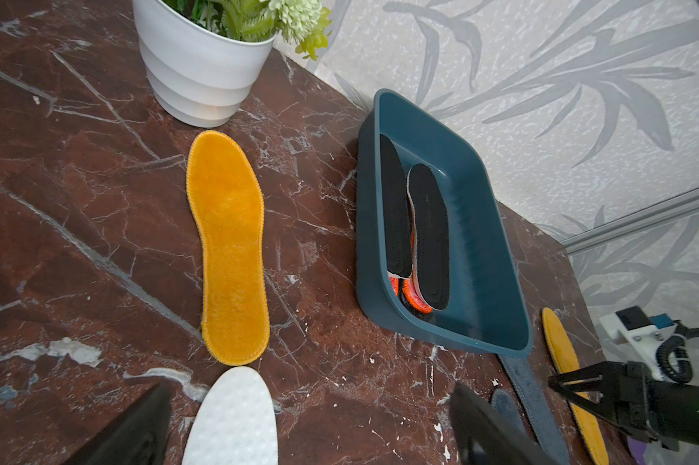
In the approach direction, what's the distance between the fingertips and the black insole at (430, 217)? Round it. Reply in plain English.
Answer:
For the fingertips to be even with the black insole at (430, 217), the arm must advance 0.32 meters.
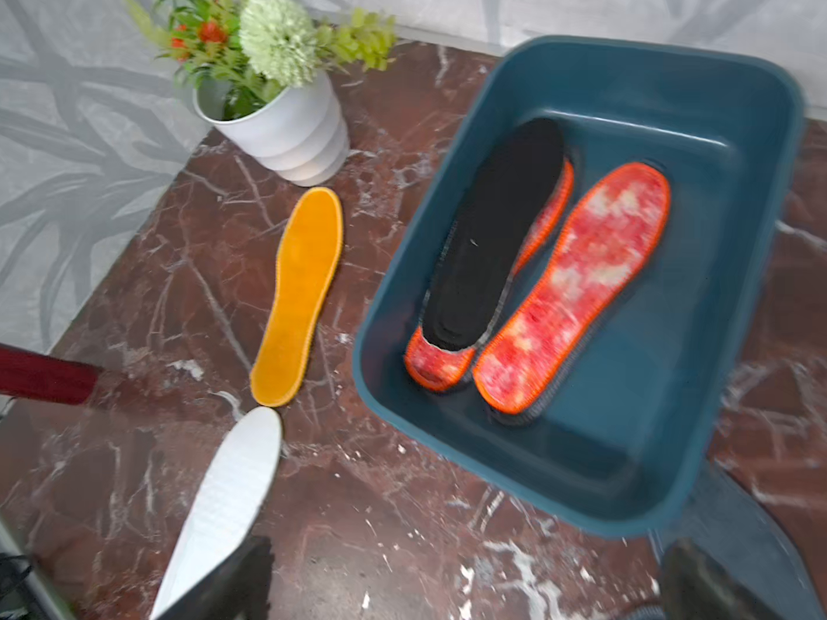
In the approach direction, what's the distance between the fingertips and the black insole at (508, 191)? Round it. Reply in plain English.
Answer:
For the fingertips to be even with the black insole at (508, 191), the arm must advance 0.32 meters.
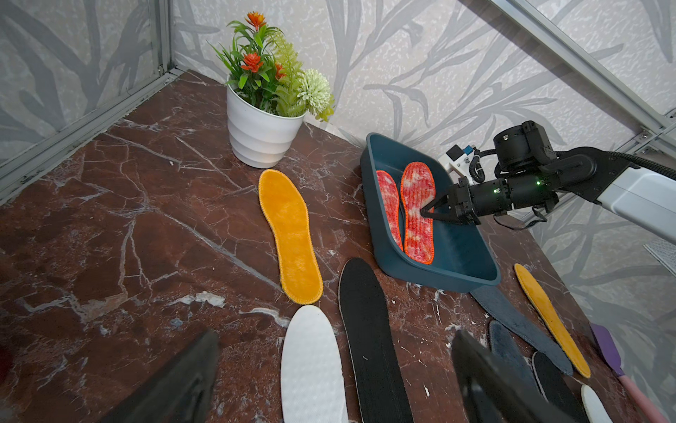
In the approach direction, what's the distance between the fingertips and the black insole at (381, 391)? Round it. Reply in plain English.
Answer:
For the fingertips to be even with the black insole at (381, 391), the arm must advance 0.10 meters.
